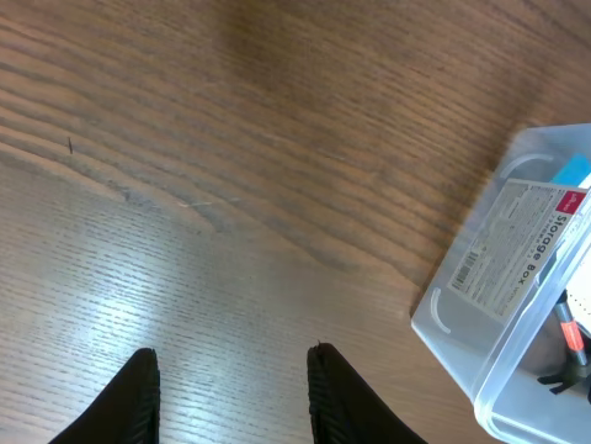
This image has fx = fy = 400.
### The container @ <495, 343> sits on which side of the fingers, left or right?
right

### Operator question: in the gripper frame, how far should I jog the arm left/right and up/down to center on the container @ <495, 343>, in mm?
128 to the right, 76 down

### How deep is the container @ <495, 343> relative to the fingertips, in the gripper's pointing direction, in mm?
89

